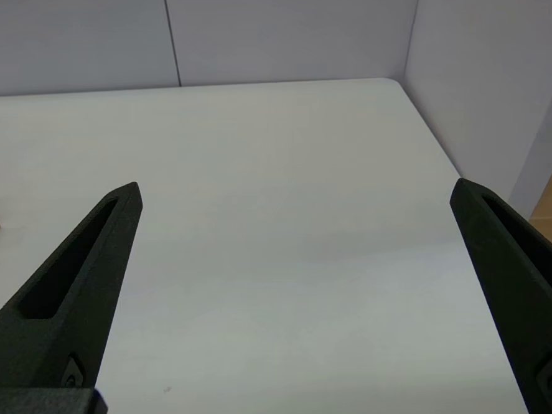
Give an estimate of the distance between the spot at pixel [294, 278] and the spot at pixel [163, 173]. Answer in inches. 9.1 in.
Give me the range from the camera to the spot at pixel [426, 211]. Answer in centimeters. 42.2 cm.
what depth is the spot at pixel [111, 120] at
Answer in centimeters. 60.9 cm.
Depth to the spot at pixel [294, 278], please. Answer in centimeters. 35.5 cm.
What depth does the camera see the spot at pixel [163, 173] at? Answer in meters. 0.492 m.
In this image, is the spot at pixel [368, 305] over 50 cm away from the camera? No.
